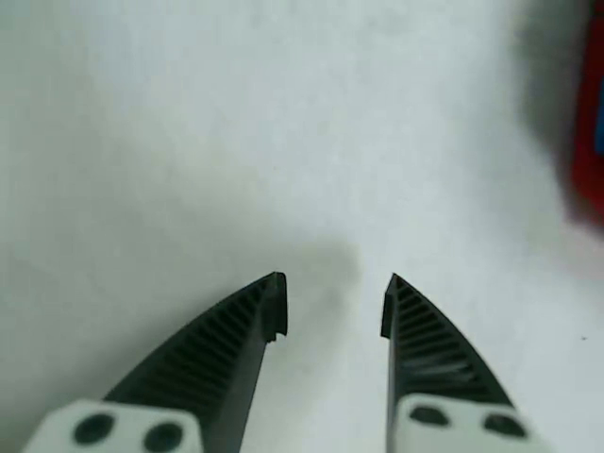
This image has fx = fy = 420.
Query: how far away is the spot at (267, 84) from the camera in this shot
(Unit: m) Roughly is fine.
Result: 0.13
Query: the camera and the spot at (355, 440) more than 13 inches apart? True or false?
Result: false
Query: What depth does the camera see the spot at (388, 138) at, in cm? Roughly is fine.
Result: 14
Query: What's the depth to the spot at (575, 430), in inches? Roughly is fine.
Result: 6
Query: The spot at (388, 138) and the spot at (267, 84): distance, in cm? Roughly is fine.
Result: 4
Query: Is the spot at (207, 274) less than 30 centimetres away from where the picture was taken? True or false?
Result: true
